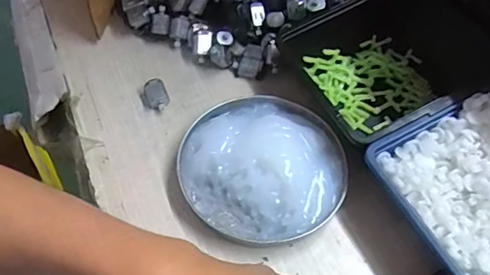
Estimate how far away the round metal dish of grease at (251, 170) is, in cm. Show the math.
Opposite edges: (176, 170), (348, 170)
Real size ~ 15.3 cm
Apparent size = 348 - 176 = 172 px
Focal length ~ 470 px
Depth = focal length * real size / apparent size = 470 * 15.3 / 172 = 41.8 cm
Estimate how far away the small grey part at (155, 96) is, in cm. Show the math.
Opposite edges: (155, 77), (155, 110)
Real size ~ 3.2 cm
Apparent size = 110 - 77 = 33 px
Depth = focal length * real size / apparent size = 470 * 3.2 / 33 = 45.6 cm
